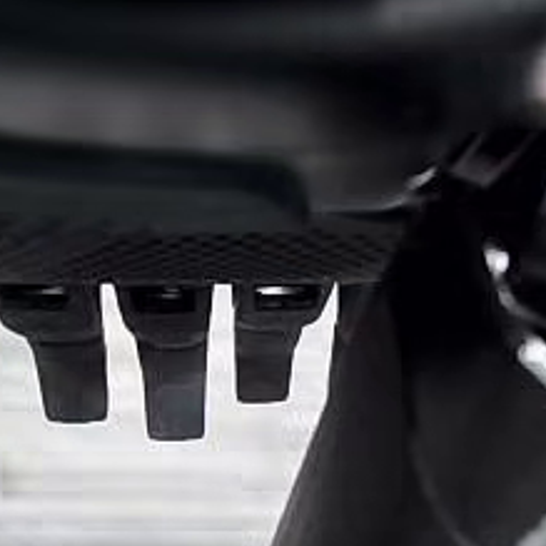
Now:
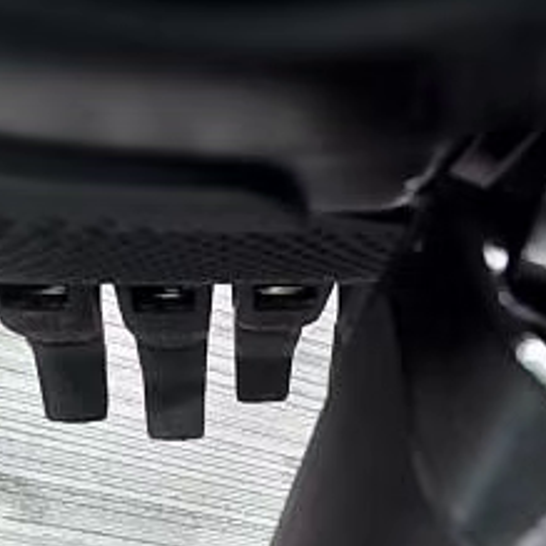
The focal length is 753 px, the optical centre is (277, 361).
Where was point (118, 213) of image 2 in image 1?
on the gripper
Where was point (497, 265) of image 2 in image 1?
moved
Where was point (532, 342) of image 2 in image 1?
moved
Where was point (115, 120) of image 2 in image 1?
on the gripper
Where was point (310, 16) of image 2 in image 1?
on the gripper
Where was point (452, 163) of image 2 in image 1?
on the gripper
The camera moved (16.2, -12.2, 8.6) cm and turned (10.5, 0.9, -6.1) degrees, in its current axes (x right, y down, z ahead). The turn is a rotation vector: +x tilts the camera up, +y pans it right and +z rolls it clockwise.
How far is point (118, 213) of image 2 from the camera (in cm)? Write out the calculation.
Match in image 1: it moves with the camera, so can't triangulate
Estimated depth ~ 7.4 cm
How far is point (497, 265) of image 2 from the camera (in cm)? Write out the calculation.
Match in image 1: it moved, so can't triangulate
Estimated depth ~ 7.8 cm
